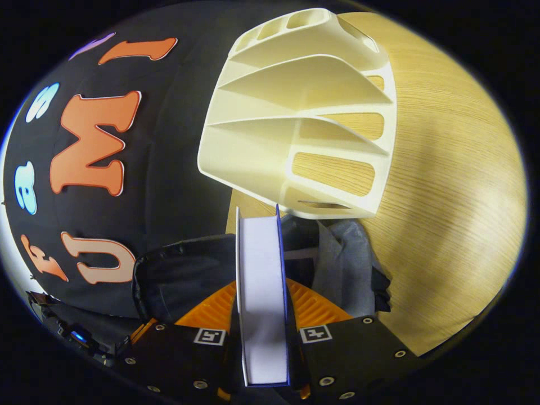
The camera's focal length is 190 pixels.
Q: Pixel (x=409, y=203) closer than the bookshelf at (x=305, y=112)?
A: Yes.
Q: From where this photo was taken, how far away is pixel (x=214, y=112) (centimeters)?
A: About 26.1 cm.
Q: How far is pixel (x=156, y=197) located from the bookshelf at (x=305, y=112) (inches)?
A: About 21.7 in.
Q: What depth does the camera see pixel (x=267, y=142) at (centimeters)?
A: About 33.9 cm.
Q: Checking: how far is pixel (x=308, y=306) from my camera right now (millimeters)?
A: About 94 mm.
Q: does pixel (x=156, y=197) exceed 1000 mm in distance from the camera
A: No.
